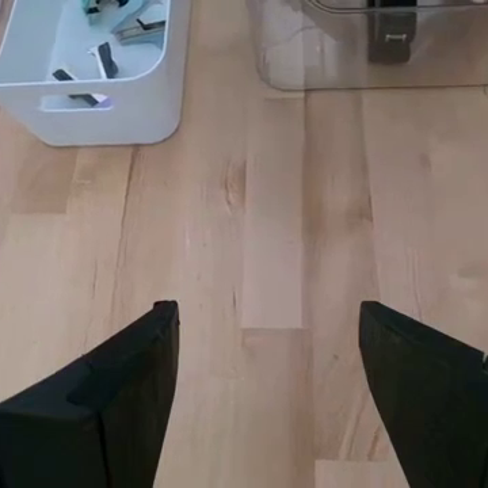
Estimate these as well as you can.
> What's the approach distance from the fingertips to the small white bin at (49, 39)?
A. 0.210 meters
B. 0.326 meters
B.
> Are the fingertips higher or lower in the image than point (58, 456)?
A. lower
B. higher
B.
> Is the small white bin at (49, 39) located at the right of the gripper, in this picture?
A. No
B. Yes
A.
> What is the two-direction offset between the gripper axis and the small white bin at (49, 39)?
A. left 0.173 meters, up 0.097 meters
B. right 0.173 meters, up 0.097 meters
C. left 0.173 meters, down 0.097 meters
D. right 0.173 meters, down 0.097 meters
A.
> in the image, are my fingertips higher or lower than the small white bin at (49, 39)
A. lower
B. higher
A.
